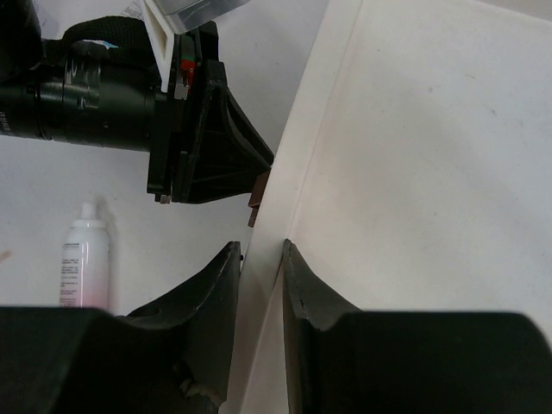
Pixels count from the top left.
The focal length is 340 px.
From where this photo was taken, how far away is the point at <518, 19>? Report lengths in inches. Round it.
7 inches.

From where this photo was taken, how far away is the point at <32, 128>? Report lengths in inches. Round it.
7 inches.

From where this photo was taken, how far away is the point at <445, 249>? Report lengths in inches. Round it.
6 inches.

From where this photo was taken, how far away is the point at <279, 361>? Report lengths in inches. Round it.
6 inches.

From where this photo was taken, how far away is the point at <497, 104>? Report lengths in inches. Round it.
6 inches.

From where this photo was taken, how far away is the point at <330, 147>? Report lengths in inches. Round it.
6 inches.

